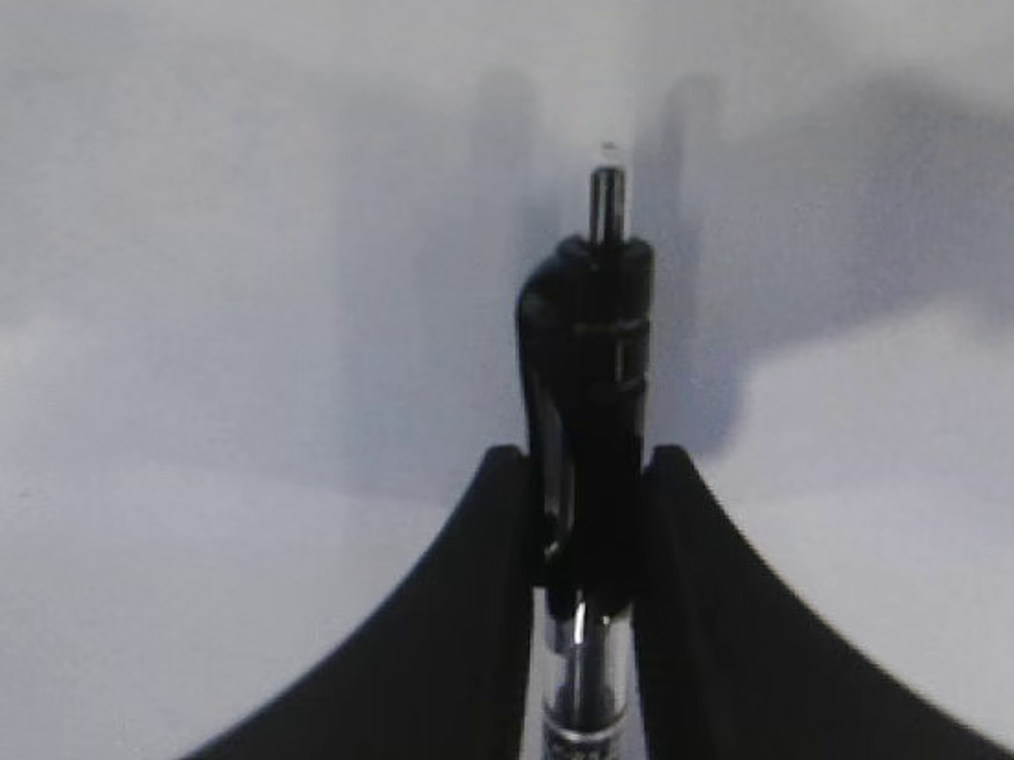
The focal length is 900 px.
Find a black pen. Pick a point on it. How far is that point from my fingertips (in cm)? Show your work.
Where the fingertips would meet: at (580, 473), depth ≈ 12.1 cm
Black pen: at (582, 310), depth ≈ 10.3 cm
Forward = object depth − fingertip depth = 10.3 − 12.1 = -1.8 cm
Right of the fingertips ≈ 0.0 cm
Down from the fingertips ≈ -2.2 cm
Total distance = √(forward² + right² + down²) = √((-1.8)² + 0.0² + (-2.2)²) = 2.8 cm
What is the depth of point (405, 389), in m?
0.124
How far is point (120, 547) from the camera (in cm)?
13.2
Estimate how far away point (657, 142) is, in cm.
11.2
